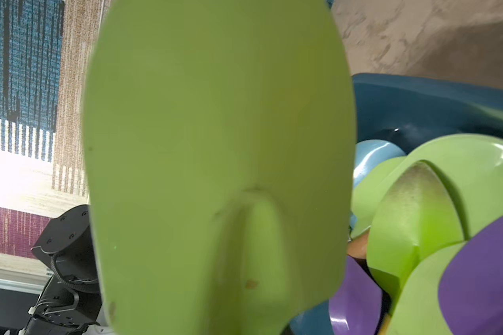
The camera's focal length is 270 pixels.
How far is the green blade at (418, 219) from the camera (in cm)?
21.2
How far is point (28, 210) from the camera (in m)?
0.674
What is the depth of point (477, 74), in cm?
20.3
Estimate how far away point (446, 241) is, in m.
0.183
